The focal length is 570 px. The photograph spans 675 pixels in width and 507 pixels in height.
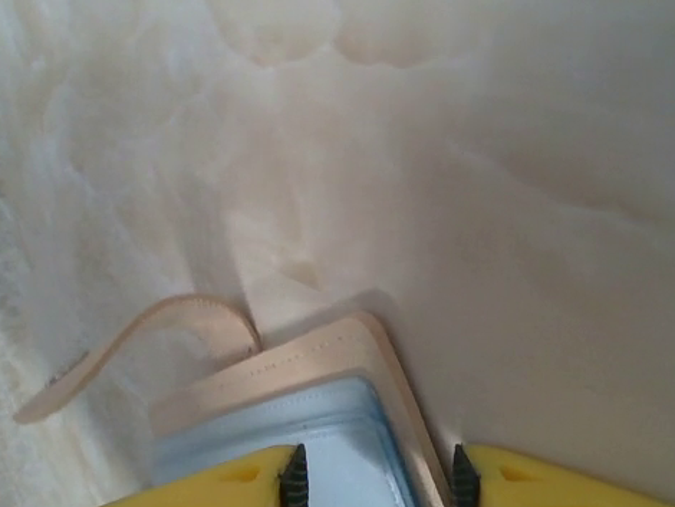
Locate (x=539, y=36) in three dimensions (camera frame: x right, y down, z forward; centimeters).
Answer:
(2.5, -2.7, 7.0)

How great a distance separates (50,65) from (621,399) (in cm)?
19.1

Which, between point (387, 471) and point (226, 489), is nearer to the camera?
point (226, 489)

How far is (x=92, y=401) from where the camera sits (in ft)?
0.733

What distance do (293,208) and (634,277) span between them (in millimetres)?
65

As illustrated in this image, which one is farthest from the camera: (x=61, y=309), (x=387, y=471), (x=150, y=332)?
(x=61, y=309)

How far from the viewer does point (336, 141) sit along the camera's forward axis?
9.9 cm

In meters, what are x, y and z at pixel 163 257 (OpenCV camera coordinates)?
(-0.047, 0.001, 0.156)

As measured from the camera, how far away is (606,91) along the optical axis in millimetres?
65

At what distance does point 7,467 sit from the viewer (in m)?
0.366

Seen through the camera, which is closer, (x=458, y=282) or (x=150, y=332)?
(x=458, y=282)

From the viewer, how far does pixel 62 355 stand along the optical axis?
0.238m

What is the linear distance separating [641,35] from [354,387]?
0.075 meters

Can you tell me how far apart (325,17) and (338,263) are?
43 millimetres

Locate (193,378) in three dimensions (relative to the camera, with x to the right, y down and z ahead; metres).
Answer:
(-0.039, 0.034, 0.158)

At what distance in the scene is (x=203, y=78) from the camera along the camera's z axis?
0.126m

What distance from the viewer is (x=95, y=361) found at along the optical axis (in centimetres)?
20.4

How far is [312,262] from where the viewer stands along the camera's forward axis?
11.1cm

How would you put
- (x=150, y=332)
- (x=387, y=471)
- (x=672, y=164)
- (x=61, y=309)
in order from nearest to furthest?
(x=672, y=164)
(x=387, y=471)
(x=150, y=332)
(x=61, y=309)

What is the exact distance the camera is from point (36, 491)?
325mm

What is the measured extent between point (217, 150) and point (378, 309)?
0.177 ft

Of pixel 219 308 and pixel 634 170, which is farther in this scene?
pixel 219 308

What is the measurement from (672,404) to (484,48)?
5.2 cm
